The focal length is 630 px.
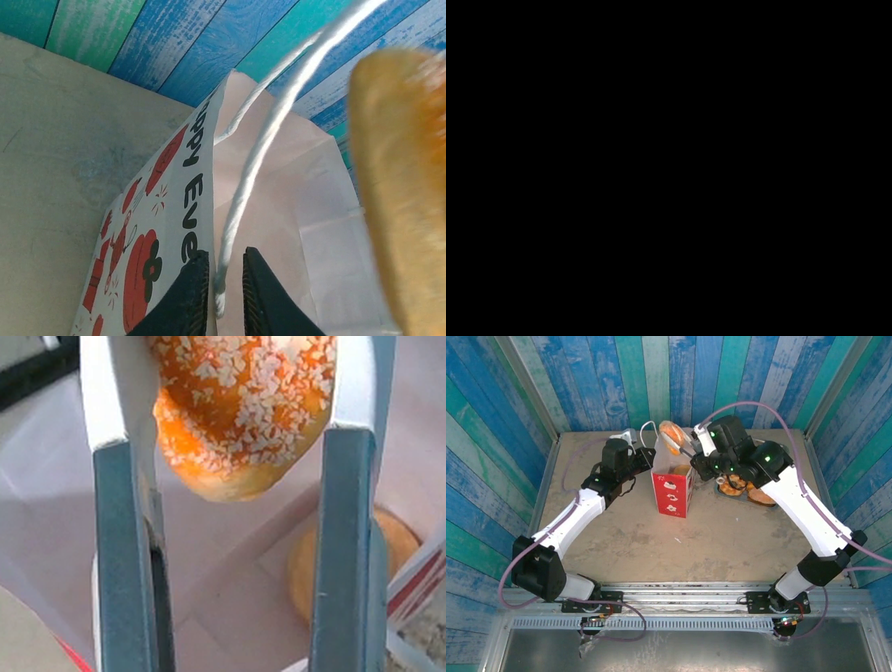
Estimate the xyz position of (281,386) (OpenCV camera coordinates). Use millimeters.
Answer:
(13, -25, 139)

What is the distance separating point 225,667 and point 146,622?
363mm

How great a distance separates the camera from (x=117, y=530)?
0.303 ft

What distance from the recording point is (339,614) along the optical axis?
0.271 feet

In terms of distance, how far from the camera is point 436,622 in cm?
44.4

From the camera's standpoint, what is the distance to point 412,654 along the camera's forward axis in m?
0.432

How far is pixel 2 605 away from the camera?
0.466 m

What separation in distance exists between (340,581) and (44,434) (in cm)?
16.3

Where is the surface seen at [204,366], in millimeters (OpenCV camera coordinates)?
(-4, -29, 140)

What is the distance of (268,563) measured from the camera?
18.44 inches

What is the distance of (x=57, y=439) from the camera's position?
0.227 meters

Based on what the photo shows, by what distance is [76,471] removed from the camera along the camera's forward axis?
0.770 ft

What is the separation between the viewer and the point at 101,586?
8.9 centimetres

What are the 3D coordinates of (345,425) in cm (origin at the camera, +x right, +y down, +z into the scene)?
(1.8, -1.1, 9.4)
